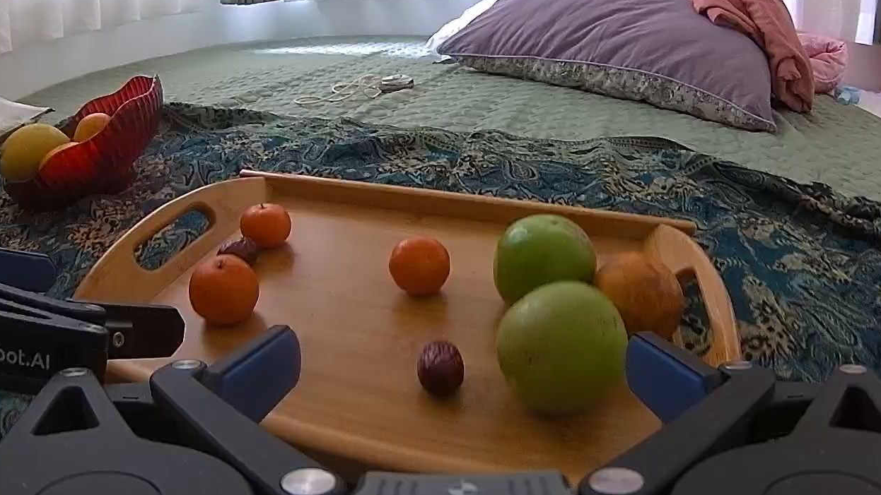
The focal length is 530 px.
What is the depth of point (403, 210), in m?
0.41
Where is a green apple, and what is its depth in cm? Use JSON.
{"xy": [563, 339], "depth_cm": 20.0}
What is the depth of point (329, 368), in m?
0.25
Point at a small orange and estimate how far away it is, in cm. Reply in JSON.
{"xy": [418, 262], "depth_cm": 29.6}
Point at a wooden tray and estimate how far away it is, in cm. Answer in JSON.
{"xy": [358, 406], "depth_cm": 22.4}
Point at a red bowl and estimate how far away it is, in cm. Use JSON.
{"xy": [100, 164], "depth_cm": 41.0}
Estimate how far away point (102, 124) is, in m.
0.47
